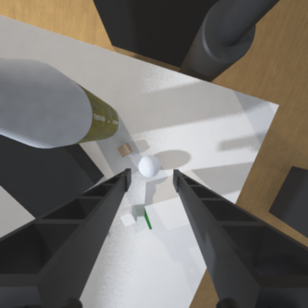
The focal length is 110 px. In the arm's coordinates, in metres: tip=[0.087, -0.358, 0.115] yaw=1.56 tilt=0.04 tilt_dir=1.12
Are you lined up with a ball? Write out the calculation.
Ball: at (149, 166)
Spot straight below the gripper: (151, 165)
Gap right in the image ≈ -0.002 m
Gap up in the image ≈ -0.001 m
Image right, in the arm's axes = (cos(yaw), sin(yaw)) = (cos(1.56), sin(1.56)) = (0.011, 1.000)
Image up, in the arm's axes = (-sin(yaw), cos(yaw)) = (-1.000, 0.011)
Move = gap right · image right + gap up · image up = -0.002 · (0.011, 1.000) + (-0.001) · (-1.000, 0.011) = (0.001, -0.002) m
Goal = tip + move = (0.087, -0.358) + (0.001, -0.002) = (0.088, -0.360) m
Length of the move = √(0.001² + (-0.002)²) = 0.002 m
Lined up (within 0.02 m)? 0.002 < 0.02, so yes
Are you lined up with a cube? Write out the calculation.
Cube: at (125, 149)
Spot straight below the gripper: (151, 165)
Gap right in the image ≈ -0.049 m
Gap up in the image ≈ 0.023 m
Image right, in the arm's axes = (cos(yaw), sin(yaw)) = (cos(1.56), sin(1.56)) = (0.011, 1.000)
Image up, in the arm's axes = (-sin(yaw), cos(yaw)) = (-1.000, 0.011)
Move = gap right · image right + gap up · image up = -0.049 · (0.011, 1.000) + 0.023 · (-1.000, 0.011) = (-0.024, -0.049) m
Goal = tip + move = (0.087, -0.358) + (-0.024, -0.049) = (0.063, -0.407) m
Length of the move = √((-0.024)² + (-0.049)²) = 0.055 m
Lined up (within 0.02 m)? 0.055 ≥ 0.02, so no
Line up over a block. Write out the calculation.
Block: at (166, 203)
Spot straight below the gripper: (151, 165)
Gap right in the image ≈ 0.023 m
Gap up in the image ≈ -0.049 m
Image right, in the arm's axes = (cos(yaw), sin(yaw)) = (cos(1.56), sin(1.56)) = (0.011, 1.000)
Image up, in the arm's axes = (-sin(yaw), cos(yaw)) = (-1.000, 0.011)
Move = gap right · image right + gap up · image up = 0.023 · (0.011, 1.000) + (-0.049) · (-1.000, 0.011) = (0.049, 0.022) m
Goal = tip + move = (0.087, -0.358) + (0.049, 0.022) = (0.136, -0.336) m
Length of the move = √(0.049² + 0.022²) = 0.054 m
Lined up to begin with (within 0.02 m)? 0.054 ≥ 0.02, so no
